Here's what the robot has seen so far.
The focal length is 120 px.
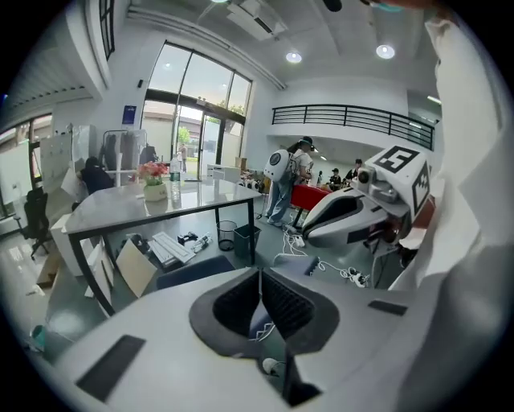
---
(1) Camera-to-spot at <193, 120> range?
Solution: 3.08 m
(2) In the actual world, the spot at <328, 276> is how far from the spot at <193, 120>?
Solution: 4.89 m
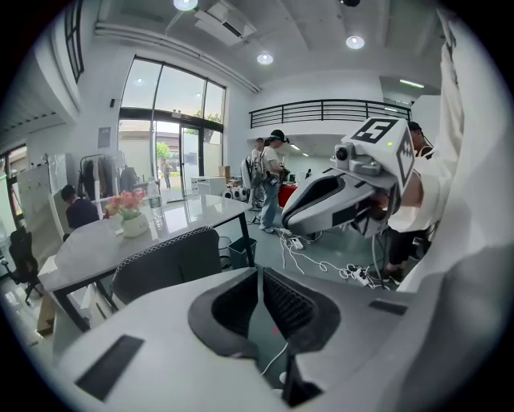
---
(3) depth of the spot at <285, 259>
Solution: 1.35 m
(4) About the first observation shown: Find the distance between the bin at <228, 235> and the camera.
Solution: 1.45 m
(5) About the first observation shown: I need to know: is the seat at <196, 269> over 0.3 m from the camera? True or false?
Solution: true
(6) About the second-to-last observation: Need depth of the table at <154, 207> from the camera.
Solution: 0.45 m
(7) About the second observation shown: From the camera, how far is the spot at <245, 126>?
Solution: 4.74 m
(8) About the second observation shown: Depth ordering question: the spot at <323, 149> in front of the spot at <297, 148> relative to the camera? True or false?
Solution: true
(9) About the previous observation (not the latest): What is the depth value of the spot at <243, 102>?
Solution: 3.90 m
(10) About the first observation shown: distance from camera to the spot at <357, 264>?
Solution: 1.29 m
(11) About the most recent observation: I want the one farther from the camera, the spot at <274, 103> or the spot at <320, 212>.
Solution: the spot at <274, 103>
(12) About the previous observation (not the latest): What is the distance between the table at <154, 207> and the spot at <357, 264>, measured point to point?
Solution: 2.15 m
